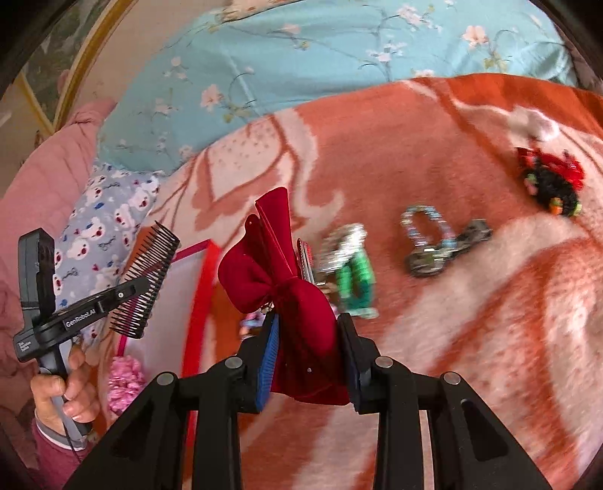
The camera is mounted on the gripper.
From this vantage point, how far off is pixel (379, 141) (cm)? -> 29.8
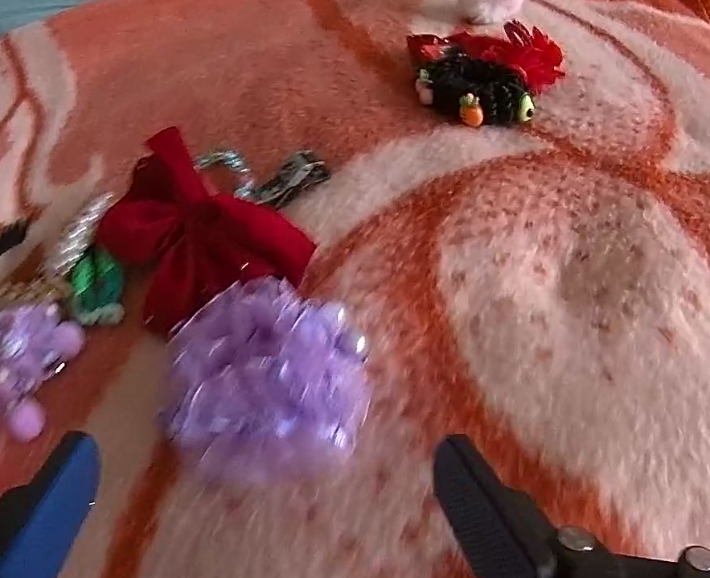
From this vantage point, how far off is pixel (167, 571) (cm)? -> 13.4
